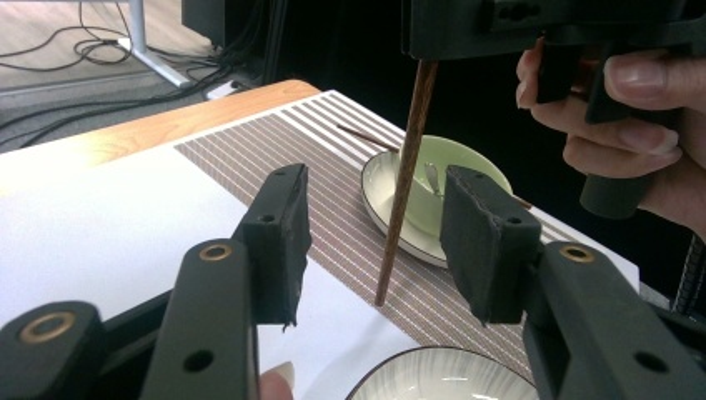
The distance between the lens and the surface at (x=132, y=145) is 15.5in.
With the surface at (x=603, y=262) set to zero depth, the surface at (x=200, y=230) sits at 9.5in.
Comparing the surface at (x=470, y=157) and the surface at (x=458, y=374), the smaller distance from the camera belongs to the surface at (x=458, y=374).
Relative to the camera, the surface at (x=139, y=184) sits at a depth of 13.0in.
